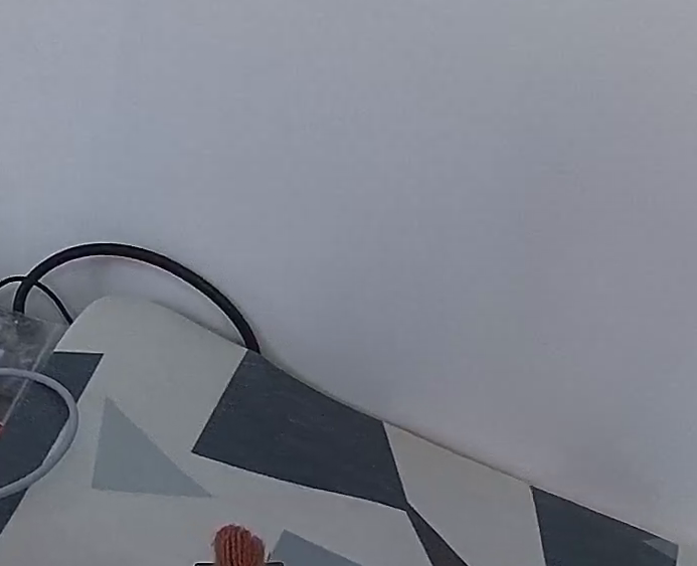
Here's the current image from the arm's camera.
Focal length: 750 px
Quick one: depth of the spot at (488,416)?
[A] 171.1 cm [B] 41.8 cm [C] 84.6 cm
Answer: [B]
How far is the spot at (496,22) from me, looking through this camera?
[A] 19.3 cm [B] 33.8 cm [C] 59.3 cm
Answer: [B]
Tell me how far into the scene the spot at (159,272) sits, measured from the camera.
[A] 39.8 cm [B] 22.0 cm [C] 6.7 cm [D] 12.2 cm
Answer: [A]
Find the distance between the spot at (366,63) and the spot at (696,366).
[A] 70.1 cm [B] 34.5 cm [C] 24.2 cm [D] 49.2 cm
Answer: [C]
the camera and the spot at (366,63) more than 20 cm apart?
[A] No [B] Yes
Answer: [B]
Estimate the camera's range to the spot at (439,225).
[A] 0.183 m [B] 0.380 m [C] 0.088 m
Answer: [B]
